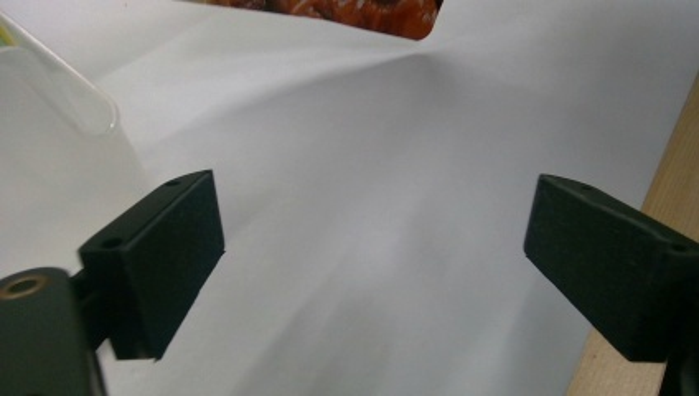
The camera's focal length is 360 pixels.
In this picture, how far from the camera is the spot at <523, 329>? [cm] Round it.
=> 14
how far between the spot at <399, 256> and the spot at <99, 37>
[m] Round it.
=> 0.27
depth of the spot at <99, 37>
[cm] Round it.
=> 26
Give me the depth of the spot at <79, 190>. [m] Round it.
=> 0.18
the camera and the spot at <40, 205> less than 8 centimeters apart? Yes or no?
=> no
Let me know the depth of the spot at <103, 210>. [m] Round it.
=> 0.17
